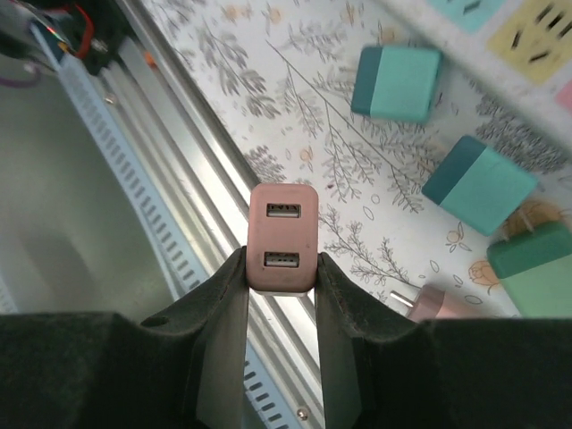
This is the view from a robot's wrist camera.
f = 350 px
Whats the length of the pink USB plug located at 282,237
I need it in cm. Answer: I make the pink USB plug located at 282,237 about 4.1 centimetres.
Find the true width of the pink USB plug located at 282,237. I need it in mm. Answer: Maybe 25 millimetres.
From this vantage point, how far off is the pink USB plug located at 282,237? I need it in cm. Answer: Estimated at 12.6 centimetres.
